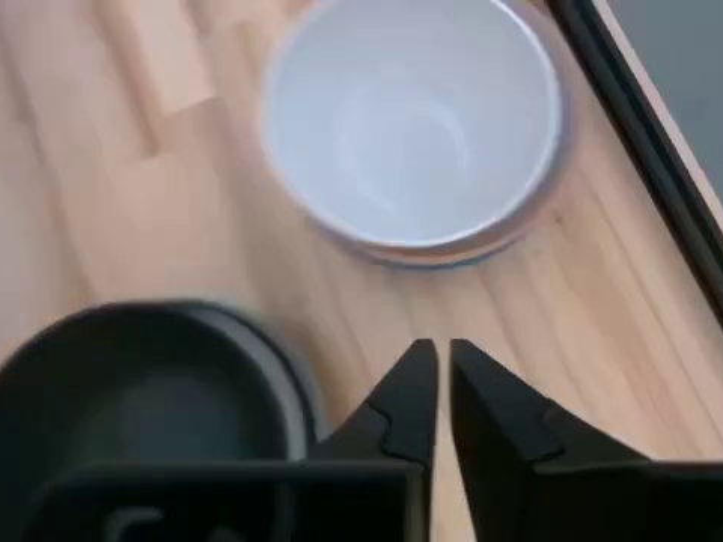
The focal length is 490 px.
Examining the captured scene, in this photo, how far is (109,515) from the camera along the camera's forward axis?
3.7cm

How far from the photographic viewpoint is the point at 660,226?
0.326 m

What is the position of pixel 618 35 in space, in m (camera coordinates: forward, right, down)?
(0.355, 0.195, -0.179)

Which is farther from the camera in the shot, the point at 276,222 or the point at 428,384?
the point at 276,222

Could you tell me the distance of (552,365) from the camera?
0.318 meters

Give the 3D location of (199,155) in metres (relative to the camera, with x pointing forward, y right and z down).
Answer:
(0.376, -0.119, -0.086)

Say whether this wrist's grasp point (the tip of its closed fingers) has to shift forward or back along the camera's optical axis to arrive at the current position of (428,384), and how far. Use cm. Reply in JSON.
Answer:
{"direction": "back", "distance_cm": 2.7}

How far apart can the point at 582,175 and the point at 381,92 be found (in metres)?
0.163

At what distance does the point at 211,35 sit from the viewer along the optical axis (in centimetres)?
39.5

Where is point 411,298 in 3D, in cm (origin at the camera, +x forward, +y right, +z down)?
(33.7, 3.6, 1.9)

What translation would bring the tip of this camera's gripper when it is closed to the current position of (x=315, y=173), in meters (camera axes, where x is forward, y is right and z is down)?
(0.154, -0.043, -0.070)

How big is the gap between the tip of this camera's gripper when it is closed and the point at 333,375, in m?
0.235

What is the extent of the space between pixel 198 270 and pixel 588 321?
10.79 inches

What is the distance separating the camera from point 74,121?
15.47 inches

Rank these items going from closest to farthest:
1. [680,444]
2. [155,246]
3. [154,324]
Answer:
1. [154,324]
2. [680,444]
3. [155,246]

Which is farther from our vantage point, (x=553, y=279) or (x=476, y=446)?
(x=553, y=279)

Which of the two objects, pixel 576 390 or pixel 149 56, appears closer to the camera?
pixel 576 390

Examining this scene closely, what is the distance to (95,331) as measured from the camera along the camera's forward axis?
243 millimetres

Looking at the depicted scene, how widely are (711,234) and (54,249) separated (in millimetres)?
467

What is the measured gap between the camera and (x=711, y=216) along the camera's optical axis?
31.8 centimetres

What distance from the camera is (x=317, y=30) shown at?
0.873 feet

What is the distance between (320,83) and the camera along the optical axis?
0.271 m

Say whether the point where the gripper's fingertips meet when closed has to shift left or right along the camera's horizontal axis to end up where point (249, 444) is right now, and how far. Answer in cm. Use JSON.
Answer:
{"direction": "left", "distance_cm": 7.4}

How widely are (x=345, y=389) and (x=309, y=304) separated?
0.063 metres

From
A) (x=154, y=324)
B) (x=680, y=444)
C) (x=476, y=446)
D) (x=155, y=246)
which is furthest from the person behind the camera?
(x=155, y=246)

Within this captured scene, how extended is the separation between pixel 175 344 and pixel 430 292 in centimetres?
16.6

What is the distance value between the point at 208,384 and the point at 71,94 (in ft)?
0.931
